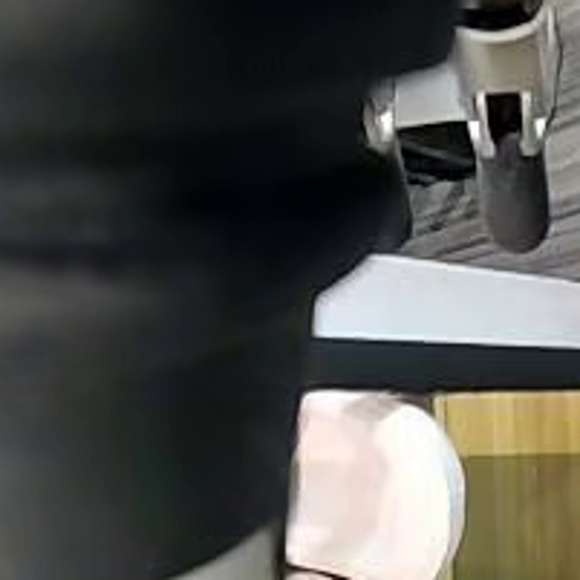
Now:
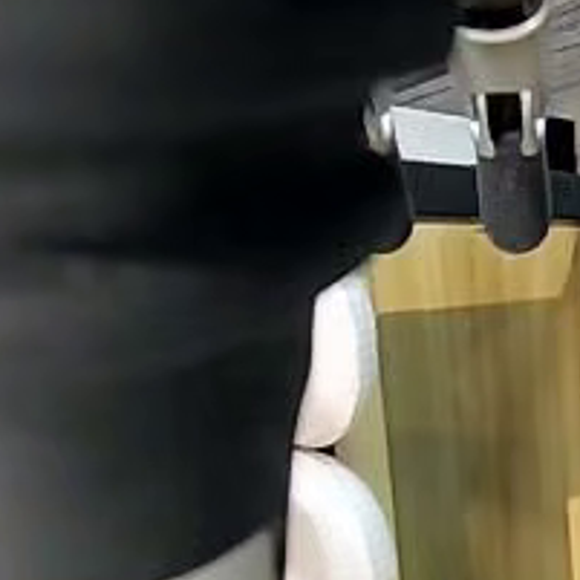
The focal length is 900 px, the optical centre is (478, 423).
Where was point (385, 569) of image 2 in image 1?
out of view
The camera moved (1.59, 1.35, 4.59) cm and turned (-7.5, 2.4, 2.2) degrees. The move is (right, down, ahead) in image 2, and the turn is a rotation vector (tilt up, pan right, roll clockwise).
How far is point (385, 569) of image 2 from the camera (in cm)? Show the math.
Same point in image 1: out of view, so can't triangulate
Estimated depth ≈ 36.9 cm
